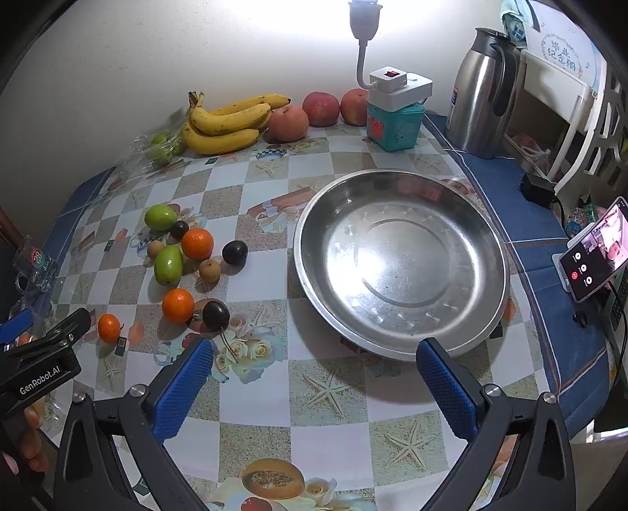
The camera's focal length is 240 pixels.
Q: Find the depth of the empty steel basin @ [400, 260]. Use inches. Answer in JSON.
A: {"value_in": 9.8}
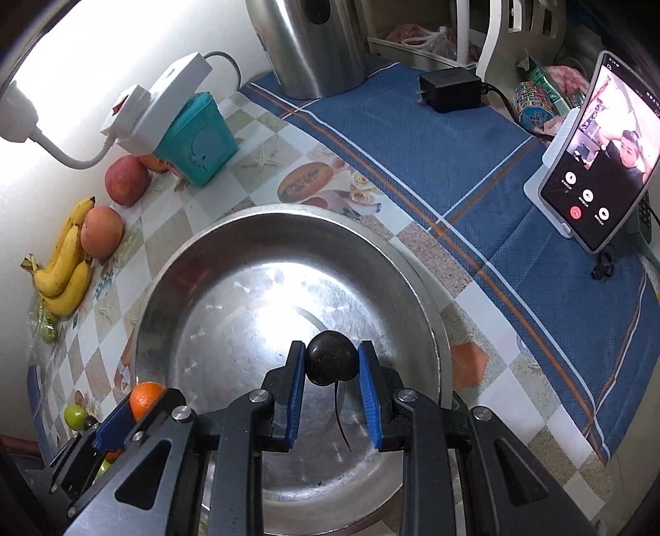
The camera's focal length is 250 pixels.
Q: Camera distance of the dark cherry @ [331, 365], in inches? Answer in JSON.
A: {"value_in": 4.3}
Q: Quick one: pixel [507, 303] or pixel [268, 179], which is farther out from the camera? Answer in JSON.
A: {"value": "pixel [268, 179]"}
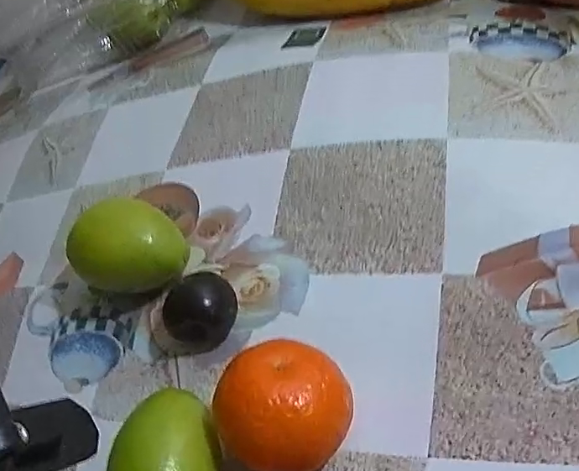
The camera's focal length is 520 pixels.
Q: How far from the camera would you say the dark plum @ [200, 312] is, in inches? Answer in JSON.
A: {"value_in": 6.8}
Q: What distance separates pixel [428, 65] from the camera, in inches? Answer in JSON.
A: {"value_in": 9.0}
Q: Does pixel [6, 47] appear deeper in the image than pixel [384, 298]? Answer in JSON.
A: {"value": true}
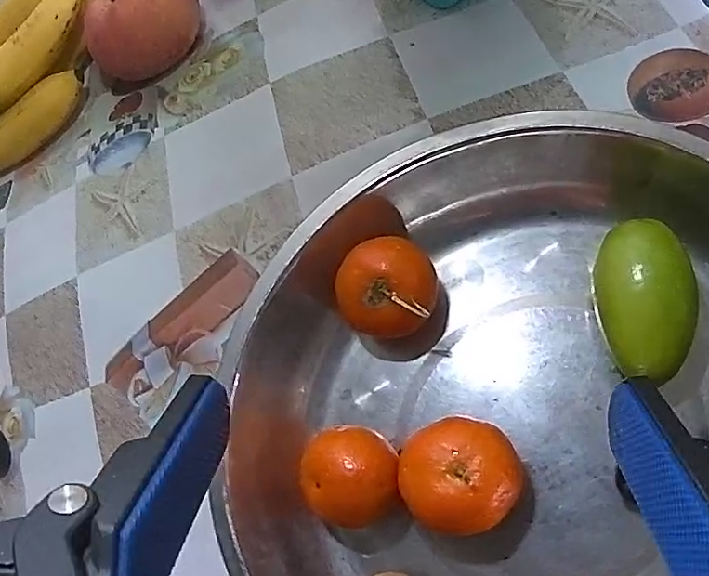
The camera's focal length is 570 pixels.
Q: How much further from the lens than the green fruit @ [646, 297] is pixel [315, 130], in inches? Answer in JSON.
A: {"value_in": 3.8}
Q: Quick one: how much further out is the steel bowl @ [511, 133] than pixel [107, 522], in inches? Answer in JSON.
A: {"value_in": 4.8}
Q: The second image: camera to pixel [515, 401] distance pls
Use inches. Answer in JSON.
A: {"value_in": 4.8}
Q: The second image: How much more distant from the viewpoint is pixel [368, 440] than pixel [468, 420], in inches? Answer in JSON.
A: {"value_in": 2.9}
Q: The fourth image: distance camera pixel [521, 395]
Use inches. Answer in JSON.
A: {"value_in": 7.8}
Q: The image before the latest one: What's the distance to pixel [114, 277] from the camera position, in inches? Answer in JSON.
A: {"value_in": 7.6}
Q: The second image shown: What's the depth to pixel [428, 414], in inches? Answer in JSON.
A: {"value_in": 2.6}
